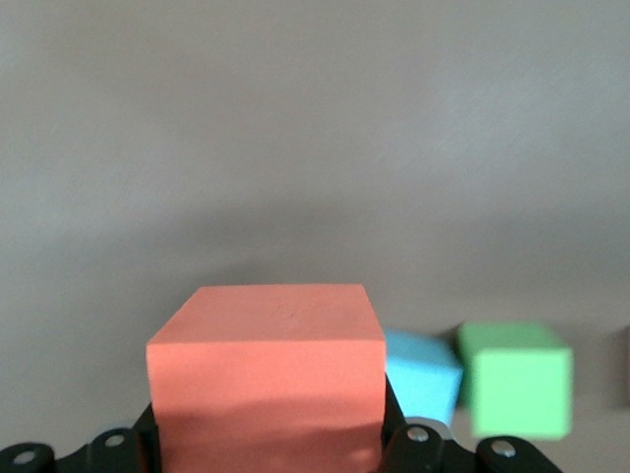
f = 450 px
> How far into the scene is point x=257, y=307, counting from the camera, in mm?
145 millimetres
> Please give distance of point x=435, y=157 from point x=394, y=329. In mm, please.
142 millimetres
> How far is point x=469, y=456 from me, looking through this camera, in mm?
113 millimetres
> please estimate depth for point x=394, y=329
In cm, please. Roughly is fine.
37 centimetres
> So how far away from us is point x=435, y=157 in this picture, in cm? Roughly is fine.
35 centimetres
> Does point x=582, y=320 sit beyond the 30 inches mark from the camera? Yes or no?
no
